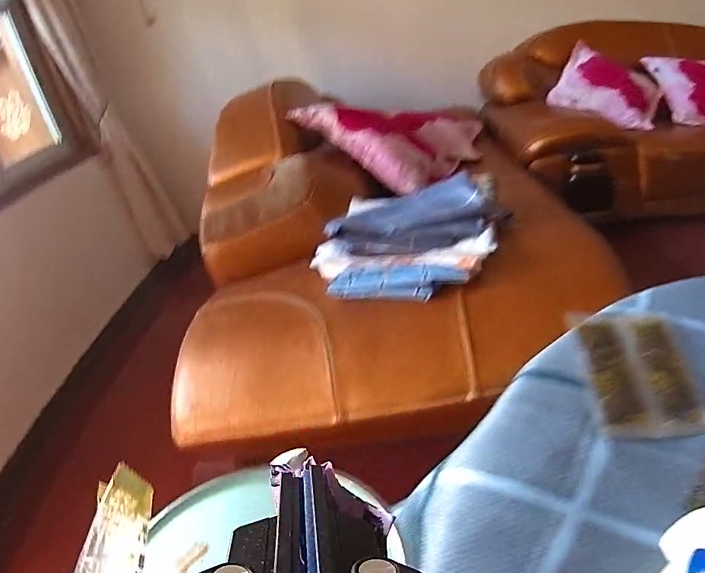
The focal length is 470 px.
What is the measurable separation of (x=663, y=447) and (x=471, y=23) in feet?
8.364

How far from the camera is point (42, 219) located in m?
1.729

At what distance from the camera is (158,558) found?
0.298 m

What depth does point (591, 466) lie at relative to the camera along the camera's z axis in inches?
9.83

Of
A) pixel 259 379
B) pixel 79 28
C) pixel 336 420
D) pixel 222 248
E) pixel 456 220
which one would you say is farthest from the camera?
pixel 79 28

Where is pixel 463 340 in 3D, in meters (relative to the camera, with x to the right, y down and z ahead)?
(0.199, 0.092, 0.822)

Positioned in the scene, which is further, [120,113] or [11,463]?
[120,113]

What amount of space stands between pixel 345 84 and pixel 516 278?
6.316 ft

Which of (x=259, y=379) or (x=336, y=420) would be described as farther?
(x=259, y=379)

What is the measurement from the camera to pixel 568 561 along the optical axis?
0.201 metres

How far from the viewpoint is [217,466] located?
3.832 feet

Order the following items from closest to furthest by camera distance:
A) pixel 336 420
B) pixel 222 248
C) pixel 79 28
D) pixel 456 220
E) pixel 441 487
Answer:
pixel 441 487 → pixel 336 420 → pixel 456 220 → pixel 222 248 → pixel 79 28

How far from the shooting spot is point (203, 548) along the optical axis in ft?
1.093

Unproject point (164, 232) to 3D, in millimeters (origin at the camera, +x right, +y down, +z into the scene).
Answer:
(-1060, -333, 2534)

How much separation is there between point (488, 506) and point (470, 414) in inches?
22.23

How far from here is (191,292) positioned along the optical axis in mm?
2293

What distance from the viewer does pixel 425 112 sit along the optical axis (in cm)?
197.4

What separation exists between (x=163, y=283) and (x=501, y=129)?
191.7 cm

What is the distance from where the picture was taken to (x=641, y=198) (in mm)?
1612

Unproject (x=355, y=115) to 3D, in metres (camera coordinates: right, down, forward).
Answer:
(0.020, -0.559, 1.460)

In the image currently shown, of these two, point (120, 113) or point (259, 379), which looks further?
point (120, 113)

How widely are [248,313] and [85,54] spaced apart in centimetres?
206.0

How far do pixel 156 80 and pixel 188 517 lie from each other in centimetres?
268.1
